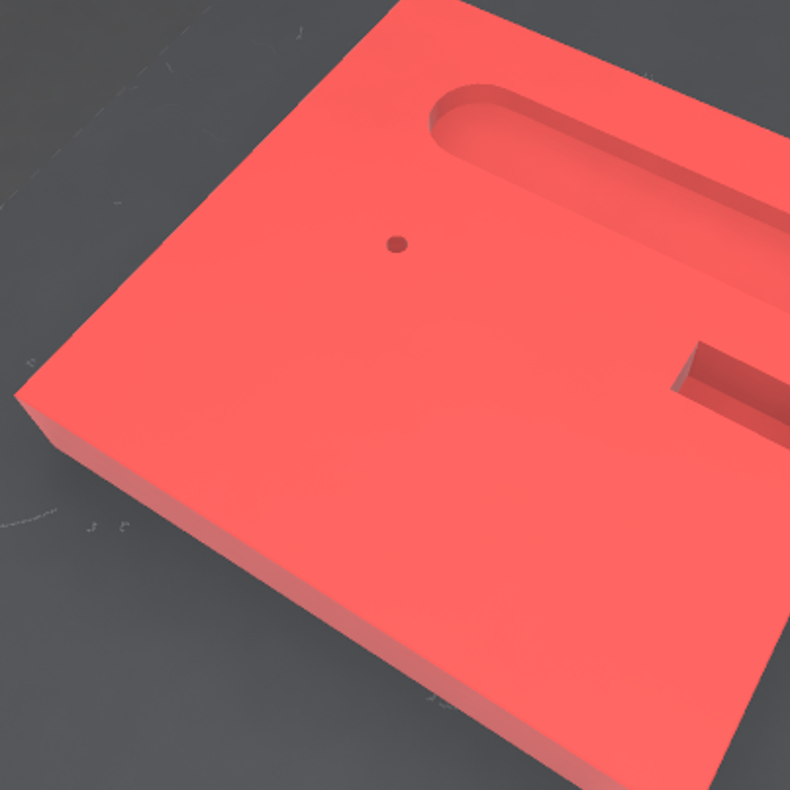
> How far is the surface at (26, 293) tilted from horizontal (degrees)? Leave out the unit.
0
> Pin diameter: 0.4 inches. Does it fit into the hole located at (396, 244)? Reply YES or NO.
NO
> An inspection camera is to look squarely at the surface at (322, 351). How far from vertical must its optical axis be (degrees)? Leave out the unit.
0
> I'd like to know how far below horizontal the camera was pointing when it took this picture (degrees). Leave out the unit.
61
